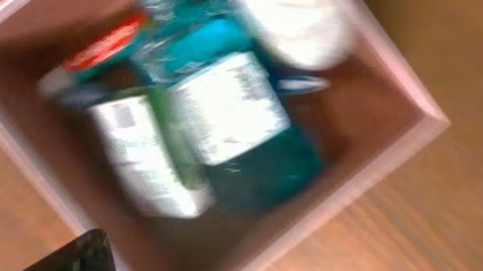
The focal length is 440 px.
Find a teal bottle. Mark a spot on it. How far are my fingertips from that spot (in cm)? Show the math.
Where the fingertips would meet: pixel (290, 253), depth ≈ 9.5 cm
Teal bottle: pixel (194, 58), depth ≈ 28.2 cm
Ahead = object depth - fingertip depth = 28.2 - 9.5 = 18.7 cm
Right of the fingertips ≈ -6.2 cm
Down from the fingertips ≈ -5.7 cm
Total distance = √(ahead² + right² + down²) = √(18.7² + (-6.2)² + (-5.7)²) = 20.5 cm
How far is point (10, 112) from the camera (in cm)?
24.5
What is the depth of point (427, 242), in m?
0.34
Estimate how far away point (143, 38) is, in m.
0.29
